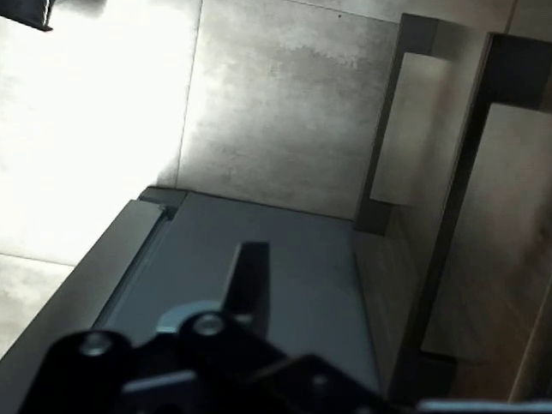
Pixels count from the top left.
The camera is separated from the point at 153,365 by 11.4cm.
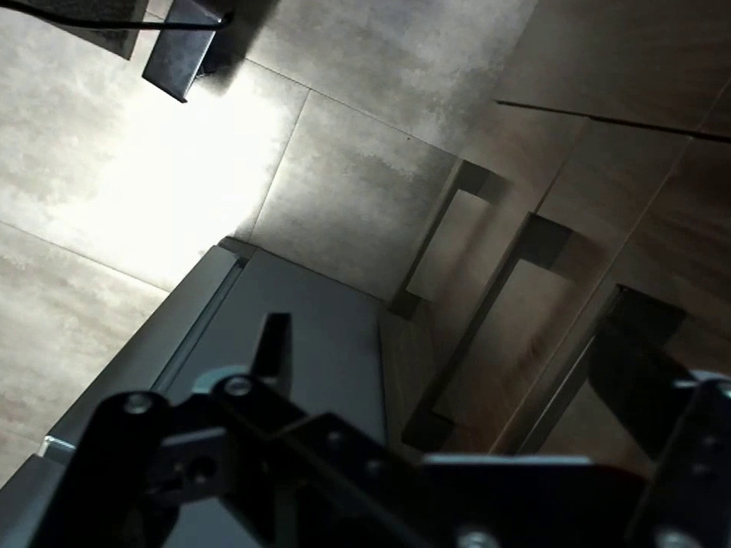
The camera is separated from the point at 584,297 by 36.9cm.
